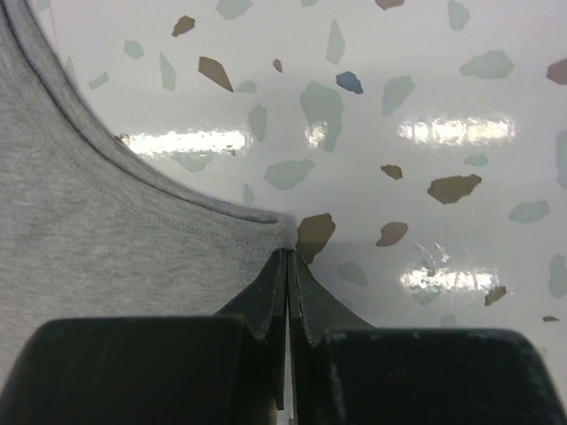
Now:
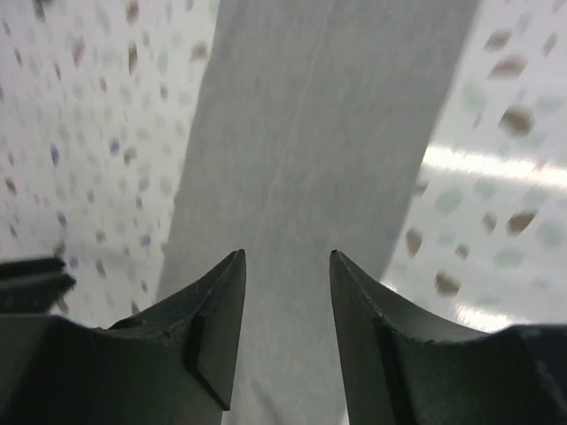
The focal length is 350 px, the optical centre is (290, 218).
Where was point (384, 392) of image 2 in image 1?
on the gripper
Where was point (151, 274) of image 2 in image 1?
out of view
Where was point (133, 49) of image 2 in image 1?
out of view
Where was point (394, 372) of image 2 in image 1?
on the gripper
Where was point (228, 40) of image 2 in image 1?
out of view
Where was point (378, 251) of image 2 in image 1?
out of view
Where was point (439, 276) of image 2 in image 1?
out of view
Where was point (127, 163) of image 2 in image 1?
out of view
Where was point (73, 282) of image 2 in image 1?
moved
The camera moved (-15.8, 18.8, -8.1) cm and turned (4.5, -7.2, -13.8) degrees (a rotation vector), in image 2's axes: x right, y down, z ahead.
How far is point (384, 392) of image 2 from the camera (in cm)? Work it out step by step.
In image 1: it moves with the camera, so can't triangulate
Depth by eye ≈ 6.4 cm
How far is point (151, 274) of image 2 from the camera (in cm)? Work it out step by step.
In image 1: out of view, so can't triangulate
Depth by eye ≈ 36.0 cm
